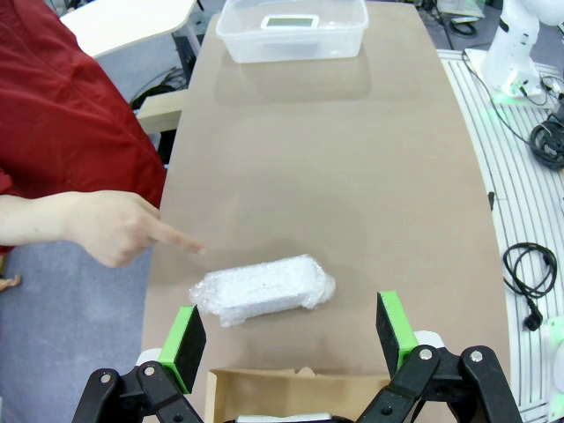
<question>need distance the surface at (125, 188) to the loose bubble-wrapped clock at (263, 289)
Give it in mm. Format: JSON</question>
<answer>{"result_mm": 433}</answer>
<question>How far is the loose bubble-wrapped clock at (263, 289) from me, looking through this camera? Give it in mm. Format: JSON</question>
<answer>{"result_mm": 404}</answer>
<question>distance camera the surface at (543, 312)
Give it in mm. Format: JSON</question>
<answer>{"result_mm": 510}</answer>
